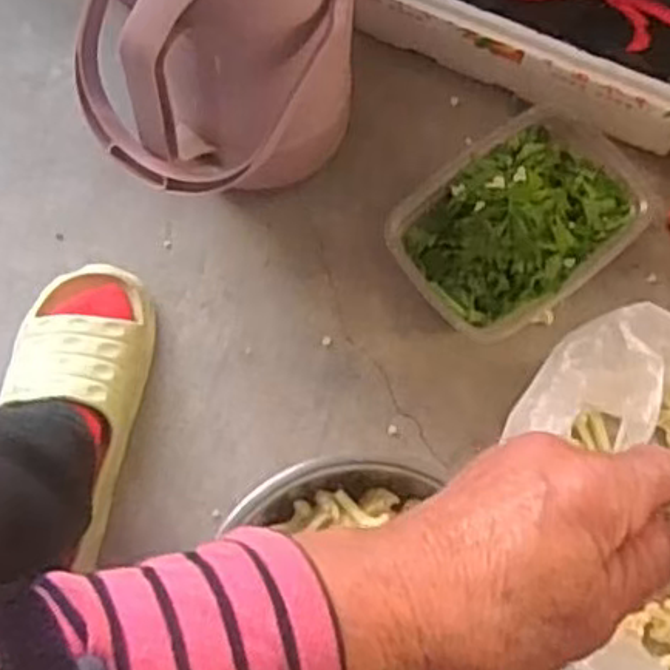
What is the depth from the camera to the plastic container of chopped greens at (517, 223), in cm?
79.4
